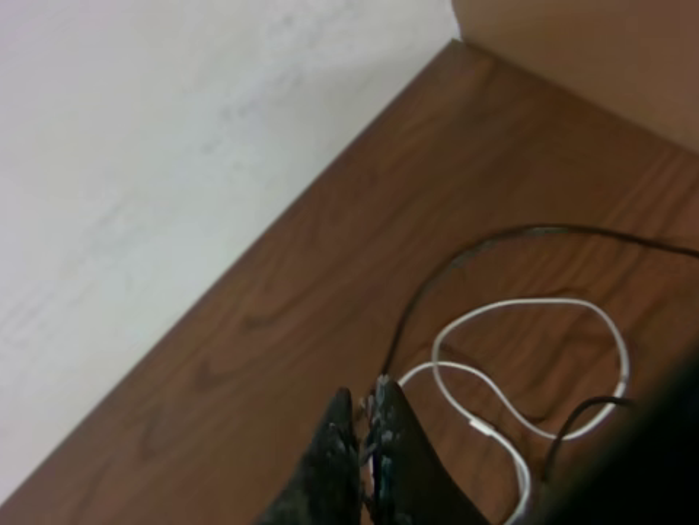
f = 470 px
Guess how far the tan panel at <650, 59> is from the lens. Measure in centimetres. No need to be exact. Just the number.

35

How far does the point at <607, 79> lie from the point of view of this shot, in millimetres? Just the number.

403

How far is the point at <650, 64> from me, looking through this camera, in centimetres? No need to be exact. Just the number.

35

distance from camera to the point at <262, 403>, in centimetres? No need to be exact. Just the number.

46

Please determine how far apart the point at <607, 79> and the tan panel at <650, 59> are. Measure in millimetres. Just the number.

54

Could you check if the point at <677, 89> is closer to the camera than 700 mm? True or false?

true

